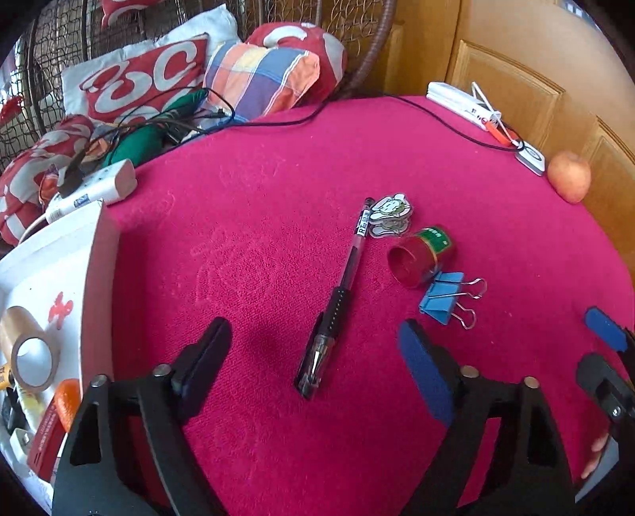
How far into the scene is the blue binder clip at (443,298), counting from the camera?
0.129 m

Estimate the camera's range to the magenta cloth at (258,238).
0.166 m

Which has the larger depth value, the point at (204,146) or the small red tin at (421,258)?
The point at (204,146)

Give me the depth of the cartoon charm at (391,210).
0.164 m

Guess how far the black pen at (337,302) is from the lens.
0.132 m

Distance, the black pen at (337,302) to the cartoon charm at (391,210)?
0.078 m

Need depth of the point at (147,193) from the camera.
0.197 m

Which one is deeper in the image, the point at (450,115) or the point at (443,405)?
The point at (450,115)

